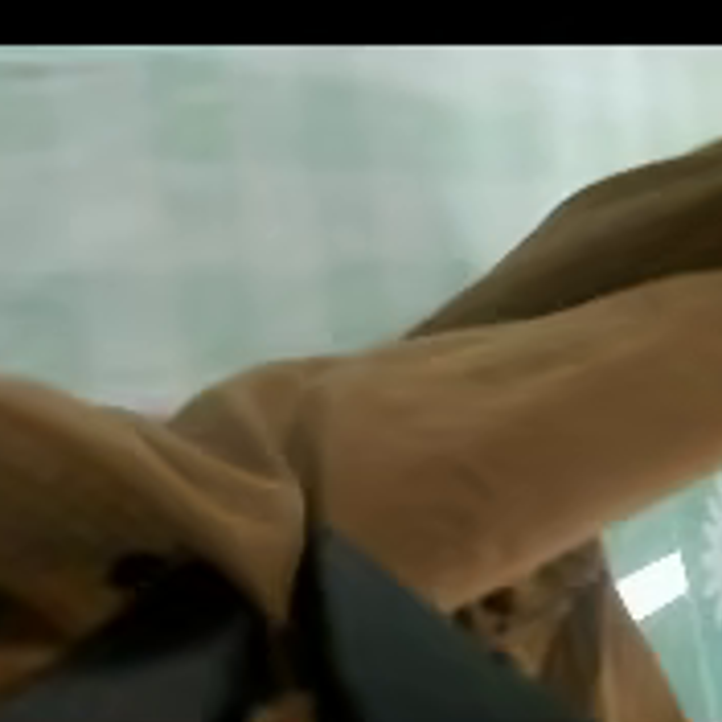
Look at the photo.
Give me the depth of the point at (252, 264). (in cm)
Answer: Roughly 38.7 cm.
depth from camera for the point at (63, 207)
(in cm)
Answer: The point at (63, 207) sits about 32.8 cm away.
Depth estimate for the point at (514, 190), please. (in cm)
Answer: I'd estimate 52.6 cm.
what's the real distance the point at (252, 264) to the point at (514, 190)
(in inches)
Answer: That's roughly 7.6 in.
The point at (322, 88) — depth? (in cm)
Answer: It's 43.0 cm away.
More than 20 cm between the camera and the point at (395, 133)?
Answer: yep
